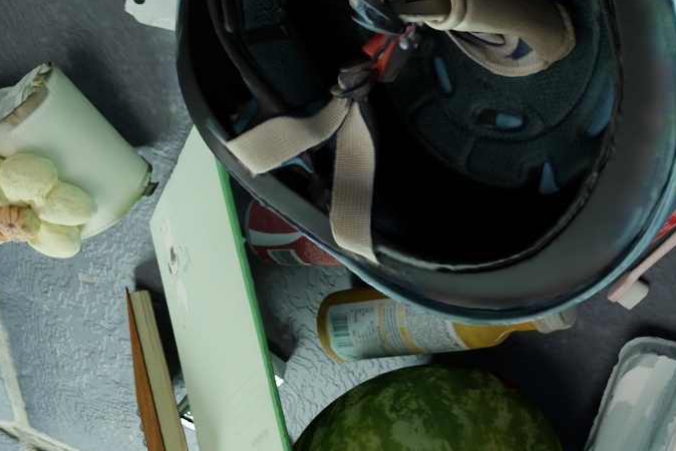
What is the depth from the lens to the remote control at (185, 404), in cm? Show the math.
Opposite edges: (179, 417), (286, 362)
Physical size across the line of sight ≈ 10.5 cm
Size in pixels = √((286 − 179)² + (417 − 362)²) = 120 px
Focal length ≈ 910 px
Distance = focal length × physical size / size in pixels = 910 × 10.5 / 120 = 79.6 cm
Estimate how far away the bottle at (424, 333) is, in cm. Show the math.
Opposite edges: (317, 325), (573, 325)
Physical size across the line of sight ≈ 17.5 cm
Size in pixels = 573 − 317 = 256 px
Distance = focal length × physical size / size in pixels = 910 × 17.5 / 256 = 62.2 cm
